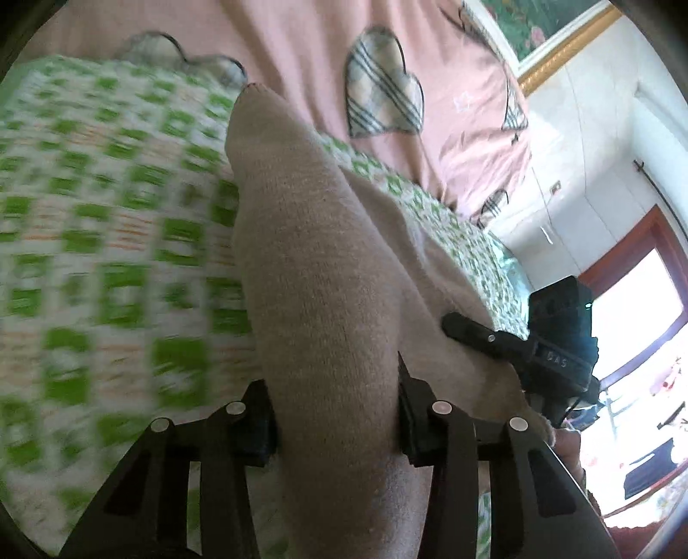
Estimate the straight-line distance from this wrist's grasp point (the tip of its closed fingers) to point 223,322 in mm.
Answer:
81

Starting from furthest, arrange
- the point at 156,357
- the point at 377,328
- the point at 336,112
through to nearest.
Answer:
1. the point at 336,112
2. the point at 156,357
3. the point at 377,328

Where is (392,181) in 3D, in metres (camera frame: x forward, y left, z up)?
(0.452, -0.099, 0.198)

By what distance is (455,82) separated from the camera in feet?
1.155

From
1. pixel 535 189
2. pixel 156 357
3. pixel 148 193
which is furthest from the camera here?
pixel 535 189

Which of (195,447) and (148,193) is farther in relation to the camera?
(148,193)

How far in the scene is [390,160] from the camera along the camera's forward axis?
0.464m

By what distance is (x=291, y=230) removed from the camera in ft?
0.316

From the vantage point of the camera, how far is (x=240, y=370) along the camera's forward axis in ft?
0.502

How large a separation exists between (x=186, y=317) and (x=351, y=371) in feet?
0.381

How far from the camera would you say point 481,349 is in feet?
0.564

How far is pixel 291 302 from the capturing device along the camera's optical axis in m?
0.089

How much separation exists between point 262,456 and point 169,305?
11.6 centimetres

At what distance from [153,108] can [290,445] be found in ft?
1.042

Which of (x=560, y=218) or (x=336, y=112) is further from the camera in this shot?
(x=560, y=218)

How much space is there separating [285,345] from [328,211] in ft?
0.174

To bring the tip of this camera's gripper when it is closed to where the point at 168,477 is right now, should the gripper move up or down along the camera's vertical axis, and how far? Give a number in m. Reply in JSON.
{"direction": "down", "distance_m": 0.019}

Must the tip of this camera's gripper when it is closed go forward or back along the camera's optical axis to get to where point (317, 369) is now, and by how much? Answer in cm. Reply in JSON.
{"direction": "back", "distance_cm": 4.9}

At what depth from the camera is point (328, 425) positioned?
76mm

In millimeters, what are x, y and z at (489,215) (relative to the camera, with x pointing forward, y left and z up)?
(709, -473, 229)

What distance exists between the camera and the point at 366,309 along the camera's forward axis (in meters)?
0.090

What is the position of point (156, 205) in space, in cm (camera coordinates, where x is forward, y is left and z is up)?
(15.6, 13.5, 6.2)

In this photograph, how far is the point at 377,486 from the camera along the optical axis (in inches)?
2.77

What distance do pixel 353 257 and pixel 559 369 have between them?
16.6 centimetres

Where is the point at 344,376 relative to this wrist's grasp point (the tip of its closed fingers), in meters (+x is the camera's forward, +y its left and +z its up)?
(-0.050, -0.002, 0.007)

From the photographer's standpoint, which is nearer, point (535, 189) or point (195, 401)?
point (195, 401)

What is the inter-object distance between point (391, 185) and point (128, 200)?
0.410 meters
